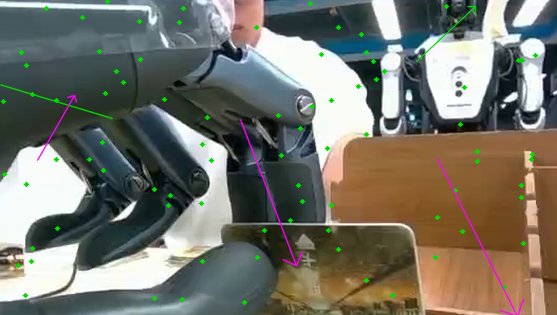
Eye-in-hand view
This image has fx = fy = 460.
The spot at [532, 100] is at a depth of 194 cm.
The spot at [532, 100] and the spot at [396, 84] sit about 55 cm from each other.
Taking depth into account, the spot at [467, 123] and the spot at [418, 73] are 31 cm apart.
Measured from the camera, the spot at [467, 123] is 197 cm away.
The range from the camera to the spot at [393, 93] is 209 cm.
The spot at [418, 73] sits 207 cm from the camera.
